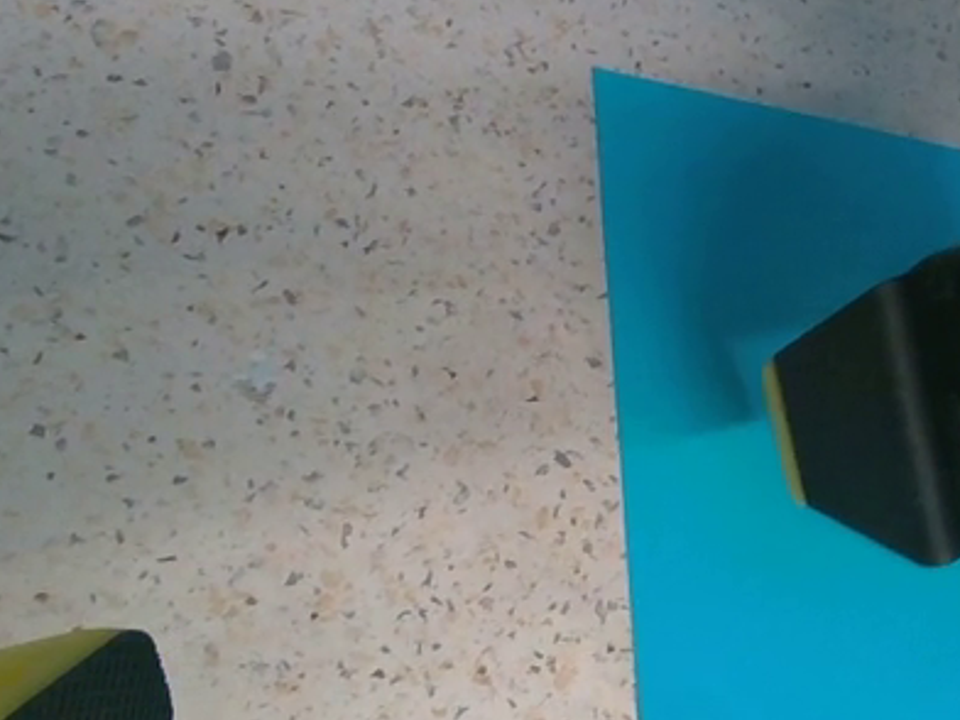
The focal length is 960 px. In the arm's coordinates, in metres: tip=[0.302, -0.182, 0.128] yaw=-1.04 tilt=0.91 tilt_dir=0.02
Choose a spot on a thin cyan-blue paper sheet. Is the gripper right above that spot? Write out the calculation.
Thin cyan-blue paper sheet: at (804, 652)
Spot straight below the gripper: (303, 645)
Offset right in the picture ≈ 0.133 m
Offset up in the picture ≈ -0.003 m
Picture right, in the arm's axes = (cos(yaw), sin(yaw)) = (cos(-1.04), sin(-1.04)) = (0.506, -0.862)
Picture up, in the arm's axes = (-sin(yaw), cos(yaw)) = (0.862, 0.506)
Move = offset right × picture right + offset up × picture up = 0.133 × (0.506, -0.862) + (-0.003) × (0.862, 0.506) = (0.065, -0.116) m
Target = tip + move = (0.302, -0.182) + (0.065, -0.116) = (0.367, -0.298) m
Length of the move = √(0.065² + (-0.116)²) = 0.133 m
Lined up (within 0.02 m)? 0.133 ≥ 0.02, so no
